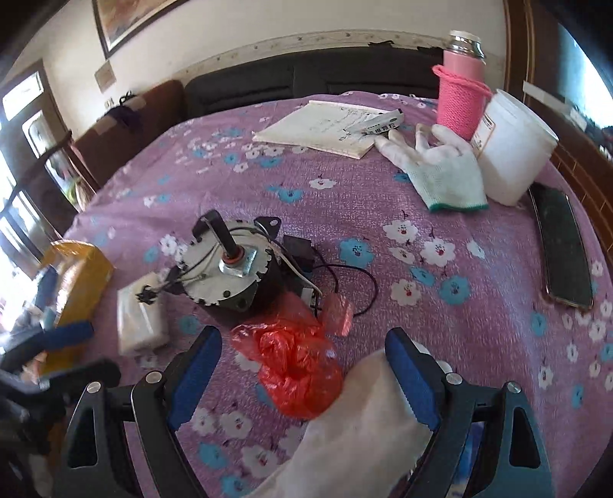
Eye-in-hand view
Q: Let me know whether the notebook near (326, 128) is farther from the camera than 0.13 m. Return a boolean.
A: true
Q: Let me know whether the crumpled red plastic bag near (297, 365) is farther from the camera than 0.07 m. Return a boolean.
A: true
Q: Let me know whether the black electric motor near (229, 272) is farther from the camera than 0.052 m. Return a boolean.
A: true
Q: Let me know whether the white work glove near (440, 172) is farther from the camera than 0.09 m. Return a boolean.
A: true
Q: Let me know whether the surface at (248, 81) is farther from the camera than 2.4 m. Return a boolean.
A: false
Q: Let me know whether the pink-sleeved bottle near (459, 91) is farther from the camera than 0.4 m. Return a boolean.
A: false
